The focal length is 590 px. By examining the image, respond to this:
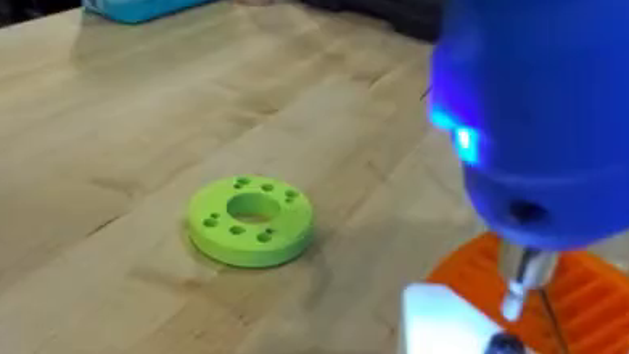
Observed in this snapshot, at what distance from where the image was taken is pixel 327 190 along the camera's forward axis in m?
0.491

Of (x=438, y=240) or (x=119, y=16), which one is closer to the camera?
(x=438, y=240)

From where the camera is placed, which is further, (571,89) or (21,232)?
(21,232)

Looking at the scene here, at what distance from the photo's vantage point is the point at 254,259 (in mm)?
393

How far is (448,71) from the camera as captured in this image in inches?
4.40

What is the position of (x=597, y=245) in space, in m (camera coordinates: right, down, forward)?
(0.239, 0.057, 0.471)

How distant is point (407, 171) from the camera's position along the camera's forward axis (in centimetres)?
53.2

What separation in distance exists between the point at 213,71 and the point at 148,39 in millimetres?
107

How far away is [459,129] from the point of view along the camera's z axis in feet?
0.379

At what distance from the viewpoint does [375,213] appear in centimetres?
47.2

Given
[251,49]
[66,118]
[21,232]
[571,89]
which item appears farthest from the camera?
[251,49]

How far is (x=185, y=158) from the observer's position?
19.91 inches

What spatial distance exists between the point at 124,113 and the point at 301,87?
0.623 feet

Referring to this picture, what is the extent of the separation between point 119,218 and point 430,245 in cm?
22.8

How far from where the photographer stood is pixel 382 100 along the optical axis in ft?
2.149

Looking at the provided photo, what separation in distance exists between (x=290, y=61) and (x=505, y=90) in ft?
2.033

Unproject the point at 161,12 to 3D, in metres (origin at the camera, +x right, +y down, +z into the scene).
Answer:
(-0.188, -0.204, 0.769)
